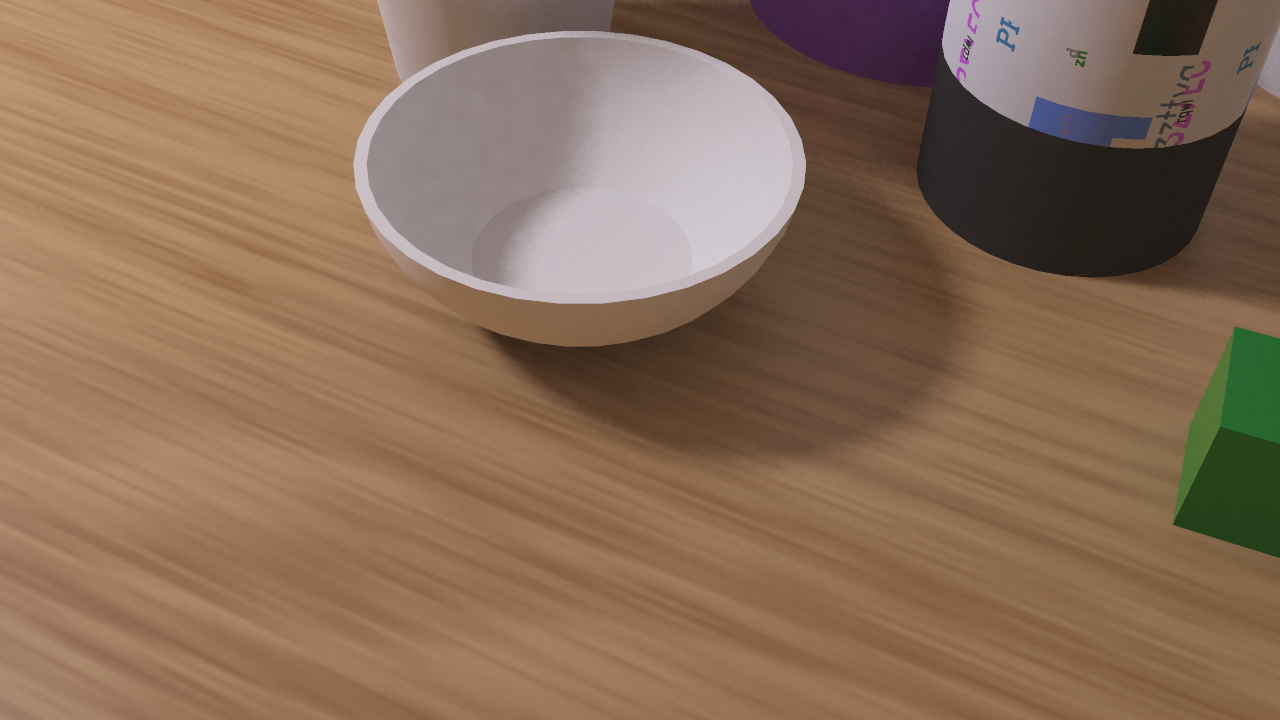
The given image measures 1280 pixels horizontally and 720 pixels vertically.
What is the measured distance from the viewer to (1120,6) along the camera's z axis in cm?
29.1

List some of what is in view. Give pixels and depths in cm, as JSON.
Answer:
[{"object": "bowl", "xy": [579, 184], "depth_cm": 35.8}]

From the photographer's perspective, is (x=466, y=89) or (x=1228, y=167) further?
(x=1228, y=167)

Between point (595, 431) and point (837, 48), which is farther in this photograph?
point (837, 48)

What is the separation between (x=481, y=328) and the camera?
12.79 inches

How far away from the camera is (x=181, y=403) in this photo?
306mm

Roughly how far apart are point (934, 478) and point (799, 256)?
0.08 meters

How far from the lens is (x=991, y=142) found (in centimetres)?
33.0

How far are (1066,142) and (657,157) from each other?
0.337 ft

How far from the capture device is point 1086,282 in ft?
1.12

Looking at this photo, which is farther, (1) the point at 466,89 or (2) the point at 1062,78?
(1) the point at 466,89

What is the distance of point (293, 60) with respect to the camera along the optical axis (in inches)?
15.92

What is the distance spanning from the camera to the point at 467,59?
343 mm

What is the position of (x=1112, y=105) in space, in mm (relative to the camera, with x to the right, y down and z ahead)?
(107, -58, 307)

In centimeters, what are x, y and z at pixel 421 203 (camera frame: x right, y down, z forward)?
(-5.4, -3.9, 33.4)

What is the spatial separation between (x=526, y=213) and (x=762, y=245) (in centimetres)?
8.0

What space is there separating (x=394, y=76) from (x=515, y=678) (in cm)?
20.8

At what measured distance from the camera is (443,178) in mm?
343
